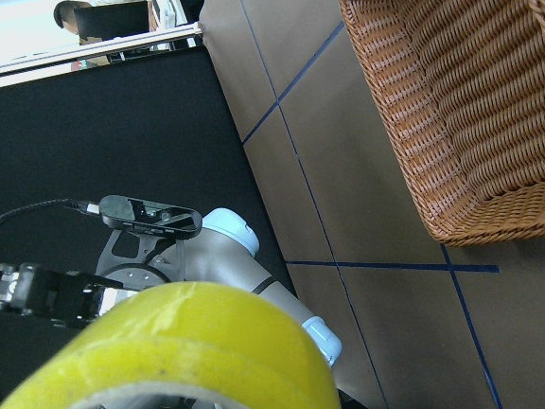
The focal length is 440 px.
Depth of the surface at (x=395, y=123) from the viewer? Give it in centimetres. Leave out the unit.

53.5

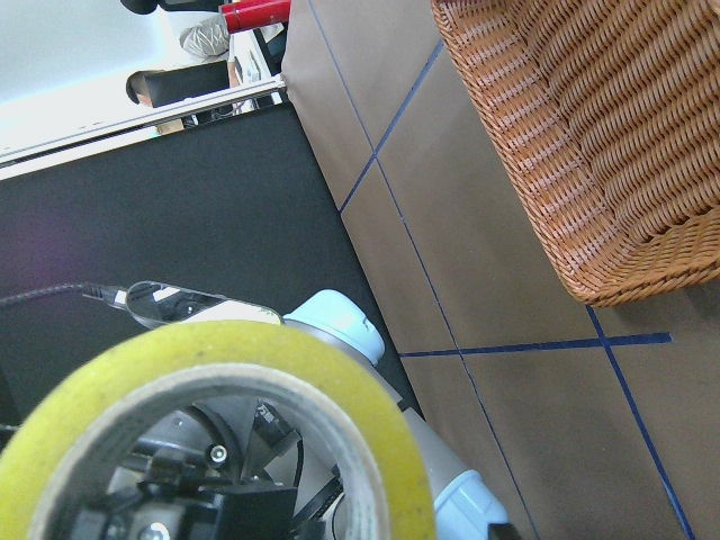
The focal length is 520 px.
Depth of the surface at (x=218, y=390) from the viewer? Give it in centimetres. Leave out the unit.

15.5

